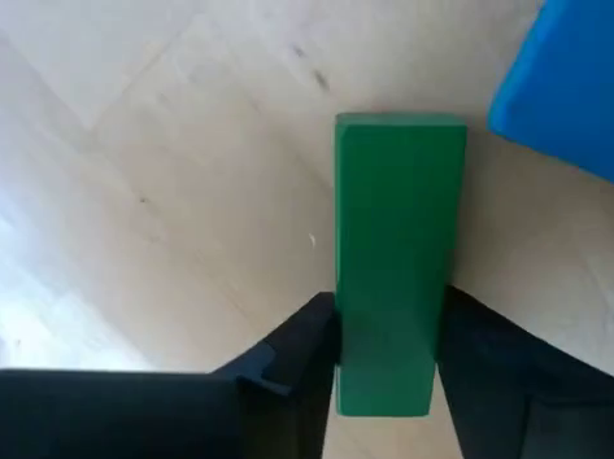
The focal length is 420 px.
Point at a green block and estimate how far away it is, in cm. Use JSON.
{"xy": [400, 149], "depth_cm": 7.9}
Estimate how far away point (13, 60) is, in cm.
10.4
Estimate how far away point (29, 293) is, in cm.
14.1
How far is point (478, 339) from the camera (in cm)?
7.7
